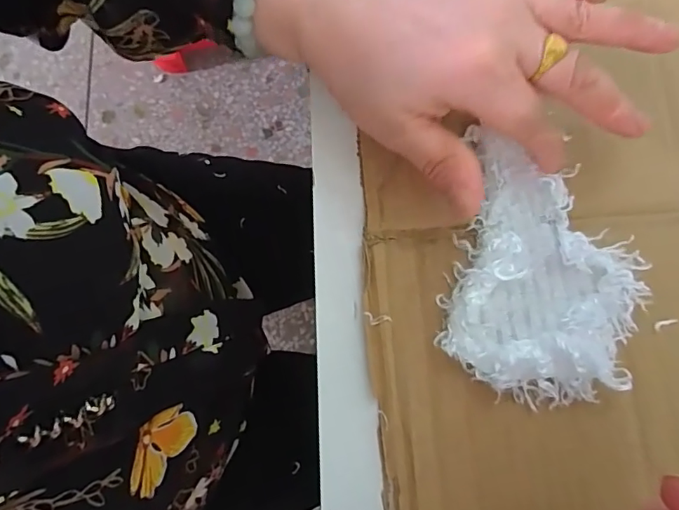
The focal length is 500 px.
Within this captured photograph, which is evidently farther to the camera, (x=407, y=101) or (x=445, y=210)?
(x=445, y=210)

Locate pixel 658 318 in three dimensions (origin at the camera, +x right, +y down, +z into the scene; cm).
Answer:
(15.1, 3.0, 24.3)

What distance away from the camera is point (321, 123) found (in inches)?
10.38

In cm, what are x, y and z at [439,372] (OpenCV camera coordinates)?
(4.6, 5.4, 23.6)

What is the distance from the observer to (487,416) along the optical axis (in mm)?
234

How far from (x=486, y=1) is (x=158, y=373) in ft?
0.79

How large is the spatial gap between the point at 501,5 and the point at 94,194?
0.18m

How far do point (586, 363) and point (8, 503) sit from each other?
0.24 m

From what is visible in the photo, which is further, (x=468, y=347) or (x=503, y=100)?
(x=468, y=347)

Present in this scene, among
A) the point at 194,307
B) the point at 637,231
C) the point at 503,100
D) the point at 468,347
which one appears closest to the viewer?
the point at 503,100

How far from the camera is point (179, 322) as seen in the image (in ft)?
0.93

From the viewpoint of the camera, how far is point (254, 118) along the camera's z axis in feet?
3.65

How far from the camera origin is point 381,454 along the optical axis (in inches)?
9.25

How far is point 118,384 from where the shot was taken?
9.10 inches

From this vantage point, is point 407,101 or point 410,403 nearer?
point 407,101

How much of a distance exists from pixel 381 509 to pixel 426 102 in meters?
0.18

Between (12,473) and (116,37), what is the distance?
0.666 feet

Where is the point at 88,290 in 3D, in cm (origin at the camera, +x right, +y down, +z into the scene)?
(-10.2, 1.4, 20.1)

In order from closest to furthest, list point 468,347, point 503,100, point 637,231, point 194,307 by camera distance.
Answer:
point 503,100 → point 468,347 → point 637,231 → point 194,307

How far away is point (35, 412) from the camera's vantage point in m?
0.19

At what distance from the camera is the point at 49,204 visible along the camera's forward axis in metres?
0.18

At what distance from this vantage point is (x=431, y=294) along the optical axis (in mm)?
242

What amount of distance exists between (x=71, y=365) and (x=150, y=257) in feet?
0.32
